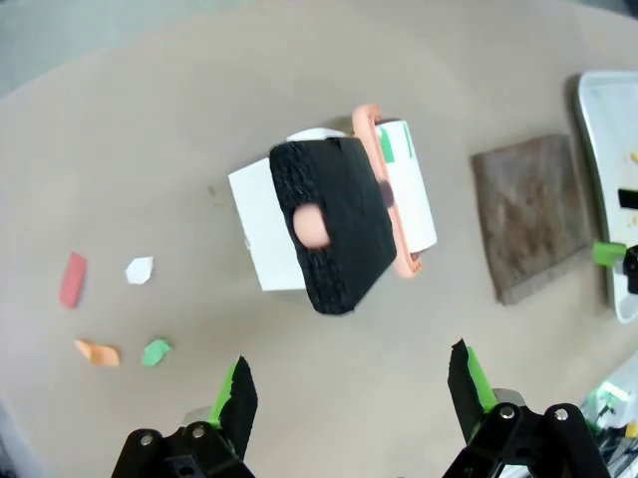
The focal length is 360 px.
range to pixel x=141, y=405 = 29.1 centimeters.
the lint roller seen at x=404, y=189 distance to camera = 26.2 centimeters.
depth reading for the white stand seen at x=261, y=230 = 27.9 centimeters.
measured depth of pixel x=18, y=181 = 24.0 centimeters.
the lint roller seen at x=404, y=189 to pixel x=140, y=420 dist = 31.7 centimeters.
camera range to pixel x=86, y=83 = 24.7 centimeters.
